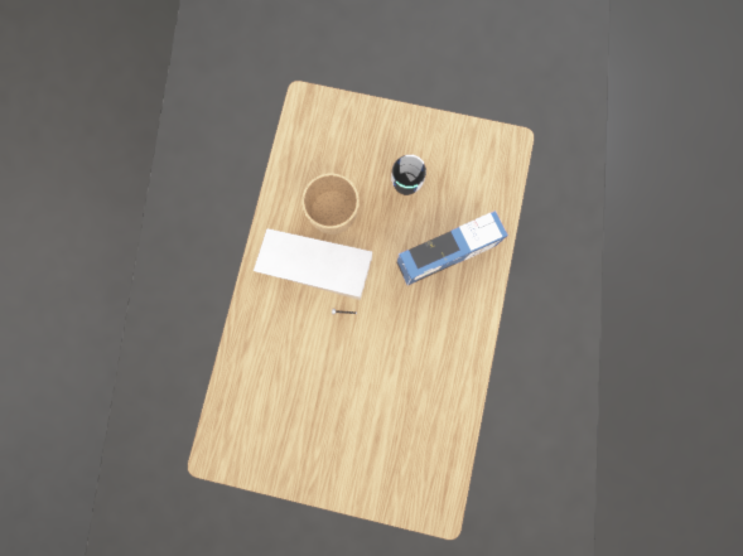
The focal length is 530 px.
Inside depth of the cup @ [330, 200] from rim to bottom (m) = 0.059
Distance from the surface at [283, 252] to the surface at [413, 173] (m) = 0.245
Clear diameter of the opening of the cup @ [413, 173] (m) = 0.049
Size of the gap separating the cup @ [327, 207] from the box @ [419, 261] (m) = 0.088
